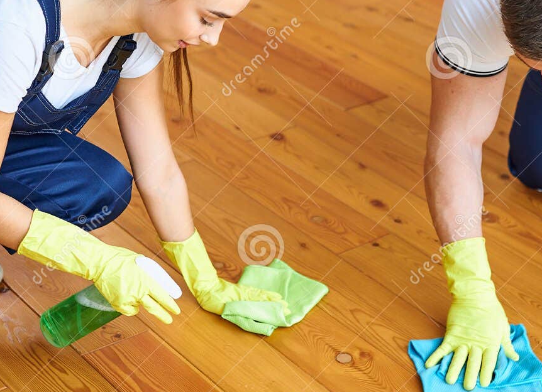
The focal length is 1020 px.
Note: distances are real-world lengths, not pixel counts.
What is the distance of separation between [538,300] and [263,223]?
21.6 inches

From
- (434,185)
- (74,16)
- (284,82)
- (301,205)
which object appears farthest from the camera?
(284,82)

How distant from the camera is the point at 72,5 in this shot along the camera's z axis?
146cm

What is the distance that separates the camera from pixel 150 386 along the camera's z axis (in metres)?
1.64

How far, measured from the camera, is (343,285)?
186 centimetres

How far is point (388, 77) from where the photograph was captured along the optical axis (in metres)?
2.50

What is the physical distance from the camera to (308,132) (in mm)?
2293

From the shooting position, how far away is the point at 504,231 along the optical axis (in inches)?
78.5

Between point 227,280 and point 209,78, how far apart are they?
0.77 m

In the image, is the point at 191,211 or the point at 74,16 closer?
the point at 74,16

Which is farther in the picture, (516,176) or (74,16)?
(516,176)

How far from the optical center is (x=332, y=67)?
8.35ft

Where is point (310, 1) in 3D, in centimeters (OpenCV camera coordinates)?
(11, -55, 286)

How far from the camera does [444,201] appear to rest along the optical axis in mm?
1732

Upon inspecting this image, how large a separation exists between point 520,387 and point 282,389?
15.0 inches

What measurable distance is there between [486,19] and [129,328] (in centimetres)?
79

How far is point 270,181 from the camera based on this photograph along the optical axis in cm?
214

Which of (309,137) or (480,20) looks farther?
(309,137)

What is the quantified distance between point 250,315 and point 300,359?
114mm

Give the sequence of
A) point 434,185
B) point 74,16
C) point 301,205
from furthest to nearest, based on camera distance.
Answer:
point 301,205, point 434,185, point 74,16

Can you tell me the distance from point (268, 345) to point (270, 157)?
591mm

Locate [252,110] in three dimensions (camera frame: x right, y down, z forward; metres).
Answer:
(-0.04, -0.20, 2.38)

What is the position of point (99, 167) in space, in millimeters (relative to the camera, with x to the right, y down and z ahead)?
(-295, -50, 1798)
